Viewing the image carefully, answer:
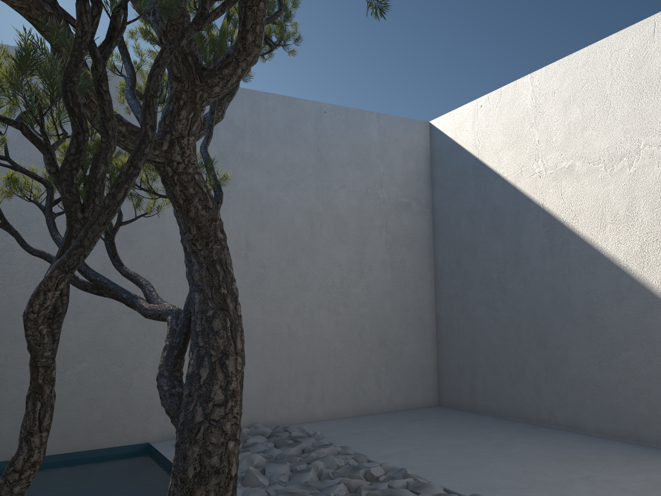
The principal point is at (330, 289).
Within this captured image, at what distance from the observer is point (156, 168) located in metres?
1.44

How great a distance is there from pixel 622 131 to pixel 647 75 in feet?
1.19

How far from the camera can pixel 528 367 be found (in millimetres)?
4525

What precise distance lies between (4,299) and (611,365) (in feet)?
13.4

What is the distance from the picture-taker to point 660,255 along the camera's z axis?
361 centimetres

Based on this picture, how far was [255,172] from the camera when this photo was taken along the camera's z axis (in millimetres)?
4662

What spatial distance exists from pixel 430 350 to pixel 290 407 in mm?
1537

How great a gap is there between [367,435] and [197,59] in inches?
131

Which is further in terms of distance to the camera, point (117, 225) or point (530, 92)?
point (530, 92)

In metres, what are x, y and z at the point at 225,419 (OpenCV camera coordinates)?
(-0.25, 0.30, 1.34)

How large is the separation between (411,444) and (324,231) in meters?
1.99

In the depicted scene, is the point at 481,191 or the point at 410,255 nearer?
the point at 481,191

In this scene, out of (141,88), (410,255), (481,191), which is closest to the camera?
(141,88)

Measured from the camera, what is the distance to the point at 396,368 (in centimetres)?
525

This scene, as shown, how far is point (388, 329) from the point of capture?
5.23 m

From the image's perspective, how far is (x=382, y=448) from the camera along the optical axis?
378 cm

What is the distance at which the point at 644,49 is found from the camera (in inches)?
146

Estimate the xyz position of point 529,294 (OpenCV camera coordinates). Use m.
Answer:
(1.57, 0.04, 4.51)

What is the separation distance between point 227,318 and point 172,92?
0.56m

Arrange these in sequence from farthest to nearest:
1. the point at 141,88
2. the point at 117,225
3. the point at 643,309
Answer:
the point at 643,309 → the point at 141,88 → the point at 117,225

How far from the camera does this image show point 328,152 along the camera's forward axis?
5.01 metres

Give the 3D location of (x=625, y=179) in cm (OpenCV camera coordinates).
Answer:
(197, -73, 381)

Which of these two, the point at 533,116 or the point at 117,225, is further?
the point at 533,116
